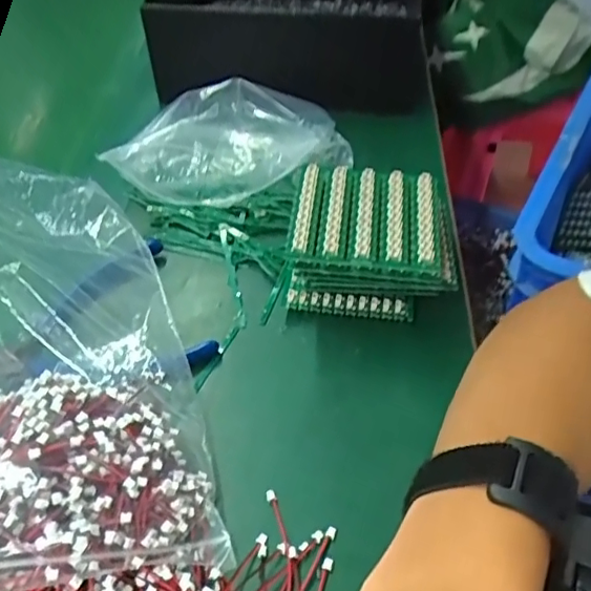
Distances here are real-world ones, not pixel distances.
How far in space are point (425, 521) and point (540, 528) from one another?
0.039 m

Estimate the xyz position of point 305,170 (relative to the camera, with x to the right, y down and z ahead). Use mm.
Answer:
(7, -81, 380)

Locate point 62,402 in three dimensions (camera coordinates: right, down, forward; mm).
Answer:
(-113, 52, 285)

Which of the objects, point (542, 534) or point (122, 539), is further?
point (122, 539)

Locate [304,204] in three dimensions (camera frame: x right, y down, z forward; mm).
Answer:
(6, -56, 356)

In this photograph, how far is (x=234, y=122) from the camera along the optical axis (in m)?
0.454

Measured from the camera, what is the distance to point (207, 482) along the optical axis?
0.294 m

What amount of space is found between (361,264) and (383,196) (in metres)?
0.059

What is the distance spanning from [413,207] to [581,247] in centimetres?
40.0

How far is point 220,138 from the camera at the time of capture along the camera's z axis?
1.503ft

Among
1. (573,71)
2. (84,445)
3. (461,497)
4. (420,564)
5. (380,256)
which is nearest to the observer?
(420,564)

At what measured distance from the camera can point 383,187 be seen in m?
0.374

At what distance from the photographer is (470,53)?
1.149 m

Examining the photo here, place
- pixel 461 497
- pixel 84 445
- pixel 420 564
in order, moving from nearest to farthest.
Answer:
pixel 420 564, pixel 461 497, pixel 84 445

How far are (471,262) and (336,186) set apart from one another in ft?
1.843

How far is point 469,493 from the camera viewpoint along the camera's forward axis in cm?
21.7

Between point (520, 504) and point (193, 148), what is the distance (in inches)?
13.82

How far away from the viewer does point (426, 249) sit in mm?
333

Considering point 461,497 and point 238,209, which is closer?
point 461,497

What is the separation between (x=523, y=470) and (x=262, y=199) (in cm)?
28.7

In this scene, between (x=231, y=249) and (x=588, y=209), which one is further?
(x=588, y=209)

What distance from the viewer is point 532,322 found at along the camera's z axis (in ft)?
1.098

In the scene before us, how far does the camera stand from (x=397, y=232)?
34.2 centimetres
